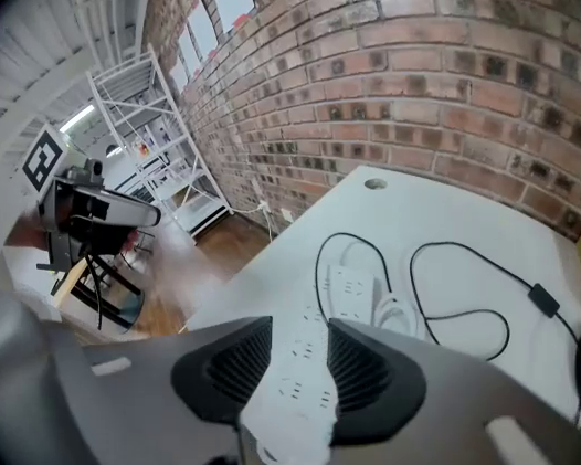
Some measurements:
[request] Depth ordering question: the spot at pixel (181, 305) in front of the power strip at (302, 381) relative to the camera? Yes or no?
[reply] no
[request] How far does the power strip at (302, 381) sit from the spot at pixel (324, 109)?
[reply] Around 0.628 m, point to point.
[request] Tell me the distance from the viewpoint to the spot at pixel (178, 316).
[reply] Looks like 1.225 m.
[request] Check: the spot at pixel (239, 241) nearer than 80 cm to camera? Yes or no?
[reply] no
